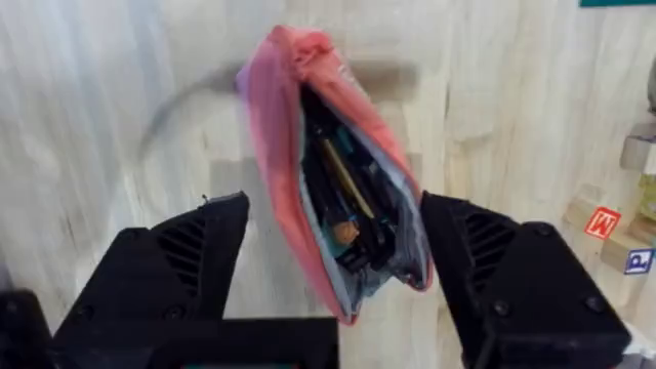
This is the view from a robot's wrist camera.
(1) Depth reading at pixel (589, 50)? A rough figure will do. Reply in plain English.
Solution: The range from the camera to pixel (589, 50) is 332 millimetres.
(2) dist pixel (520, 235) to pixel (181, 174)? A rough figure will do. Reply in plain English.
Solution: Measured point to point, pixel (520, 235) and pixel (181, 174) are 272 millimetres apart.
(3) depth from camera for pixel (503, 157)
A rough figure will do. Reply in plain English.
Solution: The camera is separated from pixel (503, 157) by 354 millimetres.
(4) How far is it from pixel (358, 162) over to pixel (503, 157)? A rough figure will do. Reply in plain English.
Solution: Measured point to point, pixel (358, 162) and pixel (503, 157) are 153 millimetres apart.
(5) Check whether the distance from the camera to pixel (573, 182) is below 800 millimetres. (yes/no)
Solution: yes
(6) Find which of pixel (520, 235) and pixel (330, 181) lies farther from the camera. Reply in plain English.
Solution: In terms of distance to the camera, between pixel (520, 235) and pixel (330, 181) the larger belongs to pixel (330, 181).
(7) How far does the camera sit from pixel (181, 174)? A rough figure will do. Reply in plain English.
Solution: The camera's distance to pixel (181, 174) comes out to 323 millimetres.
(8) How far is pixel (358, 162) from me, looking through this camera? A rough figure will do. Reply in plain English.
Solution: The camera is separated from pixel (358, 162) by 296 millimetres.
